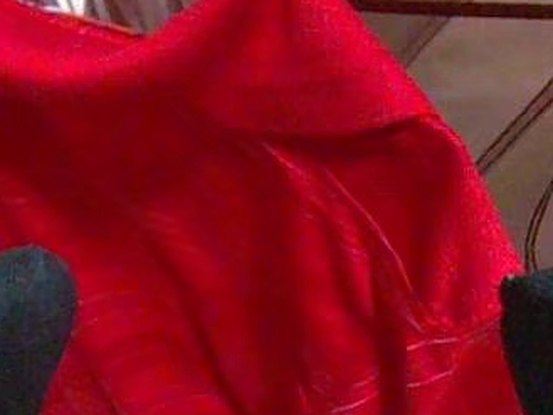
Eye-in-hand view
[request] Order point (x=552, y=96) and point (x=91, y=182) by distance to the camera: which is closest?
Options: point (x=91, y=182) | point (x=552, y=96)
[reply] point (x=91, y=182)
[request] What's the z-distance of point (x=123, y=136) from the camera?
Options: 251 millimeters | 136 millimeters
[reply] 251 millimeters
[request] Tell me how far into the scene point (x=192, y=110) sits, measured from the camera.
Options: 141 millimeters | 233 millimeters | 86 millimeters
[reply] 233 millimeters
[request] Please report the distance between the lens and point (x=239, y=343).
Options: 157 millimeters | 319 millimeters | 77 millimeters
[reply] 319 millimeters
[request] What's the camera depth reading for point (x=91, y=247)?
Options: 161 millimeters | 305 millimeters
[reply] 305 millimeters
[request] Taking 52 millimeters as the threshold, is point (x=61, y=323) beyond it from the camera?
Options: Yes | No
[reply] Yes
